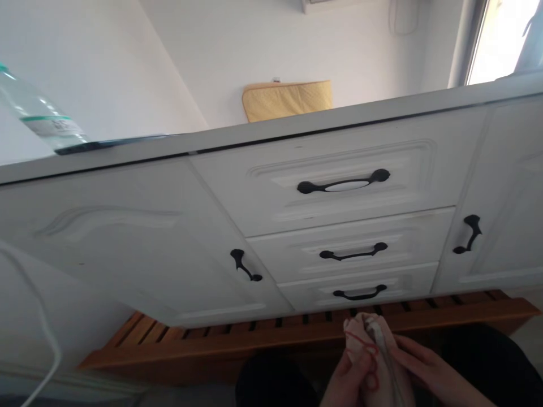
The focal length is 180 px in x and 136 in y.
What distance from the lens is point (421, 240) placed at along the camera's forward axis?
1.004 feet

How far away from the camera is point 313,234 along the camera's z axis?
1.078 ft

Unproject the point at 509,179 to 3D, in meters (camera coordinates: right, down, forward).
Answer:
(0.389, -0.054, 0.205)

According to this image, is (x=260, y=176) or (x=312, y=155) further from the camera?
(x=260, y=176)

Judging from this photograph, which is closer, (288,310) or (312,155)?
(312,155)

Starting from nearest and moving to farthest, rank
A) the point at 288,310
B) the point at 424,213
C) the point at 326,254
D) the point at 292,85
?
1. the point at 424,213
2. the point at 326,254
3. the point at 288,310
4. the point at 292,85

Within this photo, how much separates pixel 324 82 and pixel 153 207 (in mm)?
2167

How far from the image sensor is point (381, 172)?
0.725 feet

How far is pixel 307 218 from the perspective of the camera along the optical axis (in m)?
0.30

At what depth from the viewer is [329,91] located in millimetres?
1696

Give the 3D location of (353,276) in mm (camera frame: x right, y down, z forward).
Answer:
(200, 242, 405)

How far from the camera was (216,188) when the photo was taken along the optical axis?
29.2 centimetres

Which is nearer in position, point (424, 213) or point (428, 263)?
point (424, 213)

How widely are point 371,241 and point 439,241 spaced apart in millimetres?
154

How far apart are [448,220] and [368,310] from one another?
1.625 ft

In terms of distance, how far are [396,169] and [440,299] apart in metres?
0.66

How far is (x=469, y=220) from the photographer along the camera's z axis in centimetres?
25.5

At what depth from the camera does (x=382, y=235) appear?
12.09 inches

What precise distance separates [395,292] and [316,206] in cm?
45.8

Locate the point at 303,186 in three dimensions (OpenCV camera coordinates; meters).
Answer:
(0.048, -0.033, 0.255)

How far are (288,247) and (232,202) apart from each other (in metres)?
0.17

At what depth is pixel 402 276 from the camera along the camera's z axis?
15.35 inches

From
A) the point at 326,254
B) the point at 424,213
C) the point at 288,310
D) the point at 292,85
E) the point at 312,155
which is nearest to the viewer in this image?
the point at 312,155
